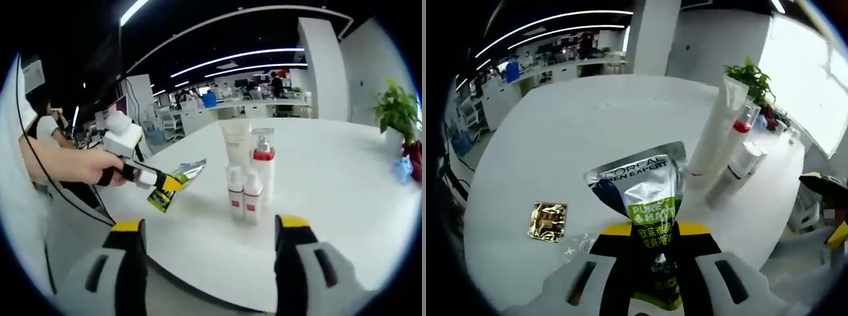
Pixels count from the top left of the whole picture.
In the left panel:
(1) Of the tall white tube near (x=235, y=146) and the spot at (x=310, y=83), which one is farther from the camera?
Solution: The spot at (x=310, y=83).
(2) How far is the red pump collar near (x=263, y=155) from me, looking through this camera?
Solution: 8.8 in.
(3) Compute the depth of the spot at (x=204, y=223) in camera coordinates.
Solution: 10.5 in.
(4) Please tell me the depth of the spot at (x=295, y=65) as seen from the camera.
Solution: 142.0 in.
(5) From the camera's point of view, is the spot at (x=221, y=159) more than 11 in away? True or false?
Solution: True.
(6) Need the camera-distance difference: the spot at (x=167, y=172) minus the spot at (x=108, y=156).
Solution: 12.8 in.
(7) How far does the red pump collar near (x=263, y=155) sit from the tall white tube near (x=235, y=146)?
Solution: 2.2 in.
